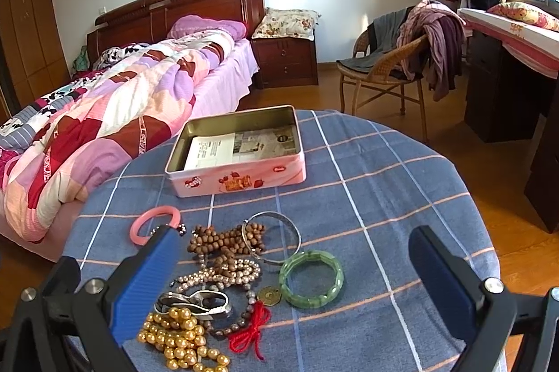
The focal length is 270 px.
| the pink tin box at column 269, row 172 width (real) | 0.217 metres |
| the pink tin box at column 269, row 172 / the blue checked cloth at column 368, row 357 distance | 0.259 metres |
| nearer item, the blue checked cloth at column 368, row 357 vs the pink tin box at column 269, row 172 | The blue checked cloth |
